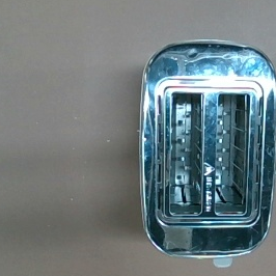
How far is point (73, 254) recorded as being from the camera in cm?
65.9

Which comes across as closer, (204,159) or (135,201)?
(204,159)

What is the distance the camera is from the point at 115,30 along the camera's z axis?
620 mm

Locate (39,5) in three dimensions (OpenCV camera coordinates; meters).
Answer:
(-0.142, -0.194, 0.626)

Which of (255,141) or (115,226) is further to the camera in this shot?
(115,226)

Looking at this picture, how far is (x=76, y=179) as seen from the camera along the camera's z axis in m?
0.65

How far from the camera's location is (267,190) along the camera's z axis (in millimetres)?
445

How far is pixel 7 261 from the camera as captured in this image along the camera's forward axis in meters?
0.67

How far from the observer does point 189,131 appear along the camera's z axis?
50.1cm

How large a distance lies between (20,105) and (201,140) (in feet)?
1.05

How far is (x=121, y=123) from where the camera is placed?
0.63m

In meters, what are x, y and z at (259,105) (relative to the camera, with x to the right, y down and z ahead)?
(0.136, -0.037, 0.436)

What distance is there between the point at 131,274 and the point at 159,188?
26.4 centimetres

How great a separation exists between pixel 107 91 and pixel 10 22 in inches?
6.75

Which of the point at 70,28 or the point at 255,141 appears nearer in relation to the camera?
the point at 255,141

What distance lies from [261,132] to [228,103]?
0.05 meters

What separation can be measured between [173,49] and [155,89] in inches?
1.88

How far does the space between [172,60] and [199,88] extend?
4.2 cm

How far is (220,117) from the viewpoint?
469 mm

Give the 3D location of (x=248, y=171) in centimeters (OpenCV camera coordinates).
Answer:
(12.7, 3.8, 44.8)

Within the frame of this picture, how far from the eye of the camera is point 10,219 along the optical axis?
2.166ft
